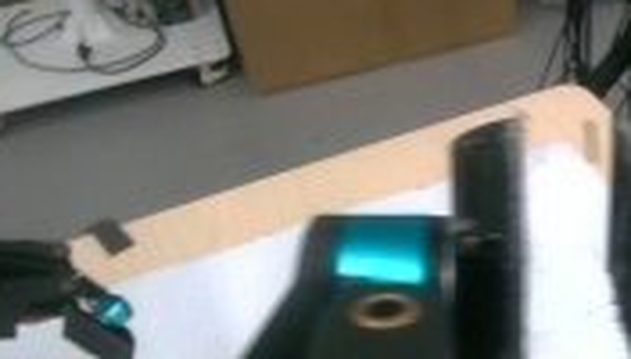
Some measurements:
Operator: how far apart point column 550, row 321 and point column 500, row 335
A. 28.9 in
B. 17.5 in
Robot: B. 17.5 in
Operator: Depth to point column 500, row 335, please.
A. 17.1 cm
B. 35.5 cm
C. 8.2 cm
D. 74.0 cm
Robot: C. 8.2 cm
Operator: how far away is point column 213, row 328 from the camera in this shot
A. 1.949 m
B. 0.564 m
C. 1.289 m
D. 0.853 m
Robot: B. 0.564 m
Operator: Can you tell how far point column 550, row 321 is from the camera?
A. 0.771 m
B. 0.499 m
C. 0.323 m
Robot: B. 0.499 m
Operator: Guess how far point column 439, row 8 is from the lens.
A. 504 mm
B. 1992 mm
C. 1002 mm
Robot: B. 1992 mm
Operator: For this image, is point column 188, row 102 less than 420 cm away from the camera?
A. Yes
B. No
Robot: A. Yes
